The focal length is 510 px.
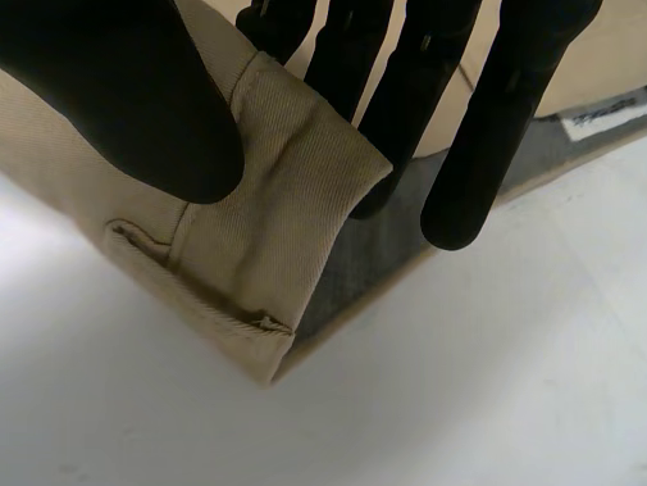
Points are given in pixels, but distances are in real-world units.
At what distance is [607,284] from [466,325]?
0.233ft

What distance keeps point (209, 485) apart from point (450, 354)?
10.5 cm

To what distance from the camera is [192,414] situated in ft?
0.598

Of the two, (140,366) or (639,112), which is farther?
(639,112)

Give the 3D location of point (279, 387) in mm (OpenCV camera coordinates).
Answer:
(-17, 55, 191)

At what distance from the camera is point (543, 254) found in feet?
0.746

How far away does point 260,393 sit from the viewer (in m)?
0.189

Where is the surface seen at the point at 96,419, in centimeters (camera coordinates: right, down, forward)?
(-8.0, 6.3, 17.5)

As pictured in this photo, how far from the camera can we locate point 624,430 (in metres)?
0.219

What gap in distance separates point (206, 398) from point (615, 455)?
0.169 m

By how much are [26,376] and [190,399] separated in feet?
0.192

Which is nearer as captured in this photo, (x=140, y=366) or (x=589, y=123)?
(x=140, y=366)

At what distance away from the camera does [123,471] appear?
0.173 meters

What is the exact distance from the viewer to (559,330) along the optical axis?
22.1cm

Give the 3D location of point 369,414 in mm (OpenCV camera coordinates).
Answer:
(18, 66, 198)

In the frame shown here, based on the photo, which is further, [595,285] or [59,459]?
[595,285]

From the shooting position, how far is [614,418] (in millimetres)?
219

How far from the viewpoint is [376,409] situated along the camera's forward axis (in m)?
0.198

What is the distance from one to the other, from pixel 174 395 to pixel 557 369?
0.512 ft

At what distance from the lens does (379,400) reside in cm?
20.0

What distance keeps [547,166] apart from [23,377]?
23.6 cm
